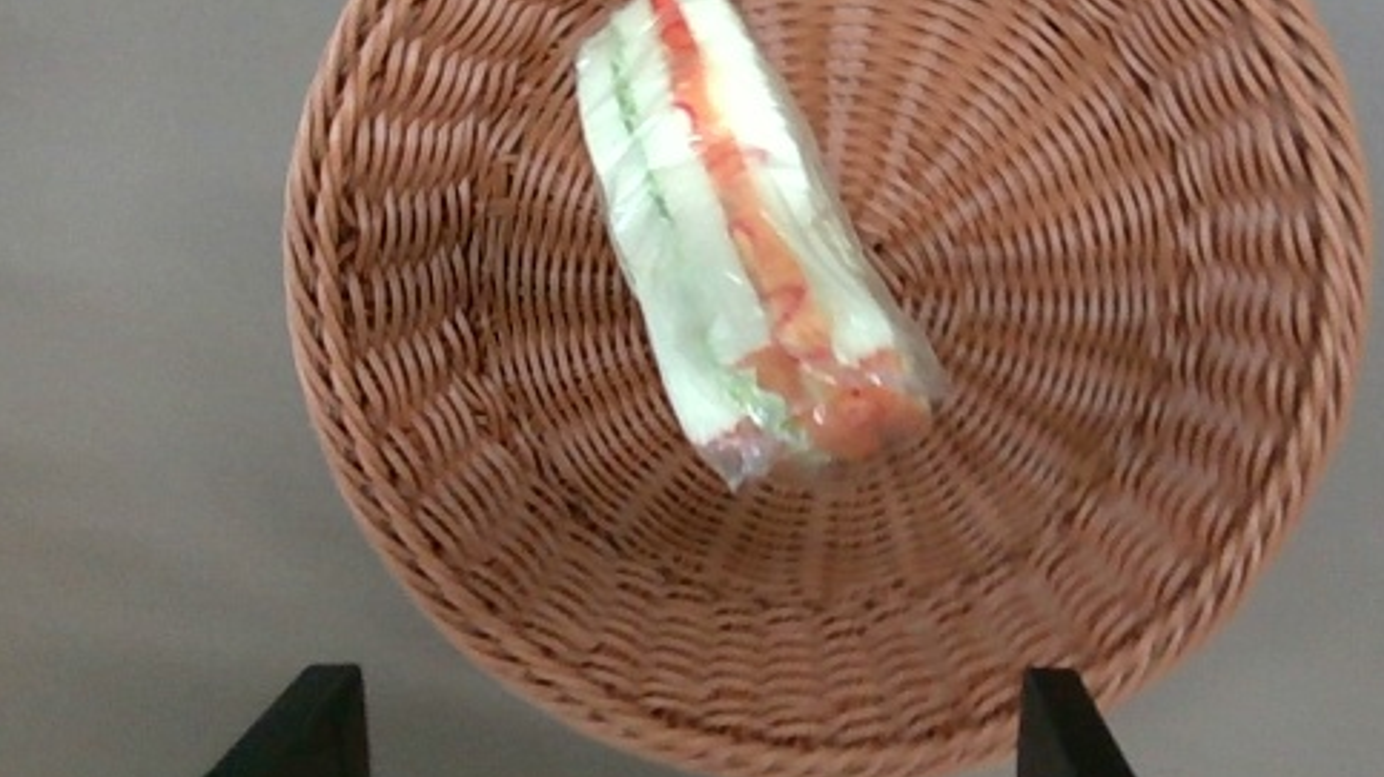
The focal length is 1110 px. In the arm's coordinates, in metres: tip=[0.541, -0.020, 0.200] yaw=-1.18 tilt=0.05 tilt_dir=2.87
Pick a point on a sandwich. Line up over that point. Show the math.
Sandwich: at (734, 239)
Spot straight below the gripper: (761, 362)
Error right in the image ≈ -0.001 m
Error up in the image ≈ 0.053 m
Image right, in the arm's axes = (cos(yaw), sin(yaw)) = (cos(-1.18), sin(-1.18)) = (0.381, -0.925)
Image up, in the arm's axes = (-sin(yaw), cos(yaw)) = (0.925, 0.381)
Move = error right × image right + error up × image up = -0.001 × (0.381, -0.925) + 0.053 × (0.925, 0.381) = (0.049, 0.021) m
Goal = tip + move = (0.541, -0.020) + (0.049, 0.021) = (0.590, 0.001) m
Length of the move = √(0.049² + 0.021²) = 0.053 m
Lined up already (within 0.02 m)? 0.053 ≥ 0.02, so no
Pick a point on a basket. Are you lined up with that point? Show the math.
Basket: at (1121, 53)
Spot straight below the gripper: (761, 362)
Error right in the image ≈ 0.107 m
Error up in the image ≈ 0.097 m
Image right, in the arm's axes = (cos(yaw), sin(yaw)) = (cos(-1.18), sin(-1.18)) = (0.381, -0.925)
Image up, in the arm's axes = (-sin(yaw), cos(yaw)) = (0.925, 0.381)
Move = error right × image right + error up × image up = 0.107 × (0.381, -0.925) + 0.097 × (0.925, 0.381) = (0.130, -0.062) m
Goal = tip + move = (0.541, -0.020) + (0.130, -0.062) = (0.671, -0.082) m
Length of the move = √(0.130² + (-0.062)²) = 0.144 m
Lined up (within 0.02 m)? 0.144 ≥ 0.02, so no
